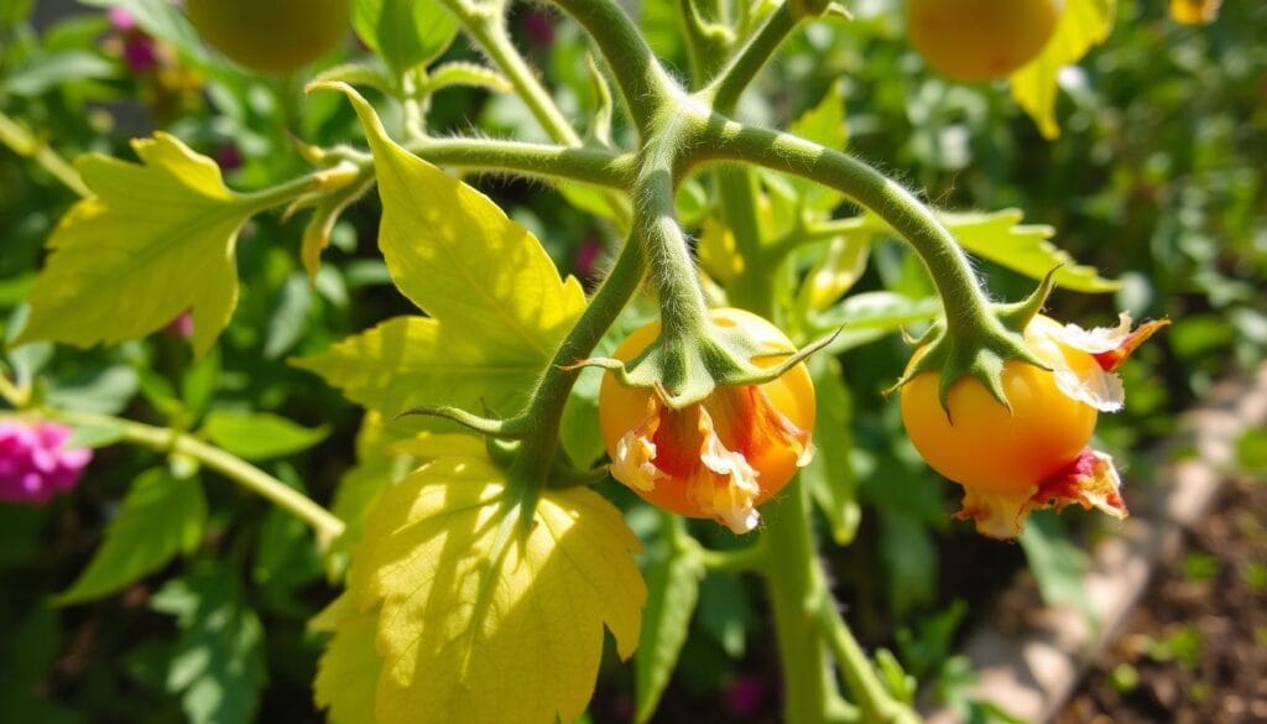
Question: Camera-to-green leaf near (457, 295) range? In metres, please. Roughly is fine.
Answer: 0.20

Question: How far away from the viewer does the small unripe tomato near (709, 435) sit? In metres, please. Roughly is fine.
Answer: 0.17

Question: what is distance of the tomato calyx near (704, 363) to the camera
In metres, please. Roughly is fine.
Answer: 0.17

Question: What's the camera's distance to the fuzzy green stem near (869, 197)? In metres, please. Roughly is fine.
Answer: 0.19

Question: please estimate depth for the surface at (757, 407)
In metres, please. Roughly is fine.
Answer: 0.18

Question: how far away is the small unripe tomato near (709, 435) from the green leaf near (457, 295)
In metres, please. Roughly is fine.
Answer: 0.05

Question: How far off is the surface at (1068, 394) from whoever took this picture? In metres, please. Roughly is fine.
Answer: 0.18

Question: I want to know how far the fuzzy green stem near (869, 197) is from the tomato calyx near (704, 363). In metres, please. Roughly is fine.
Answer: 0.03

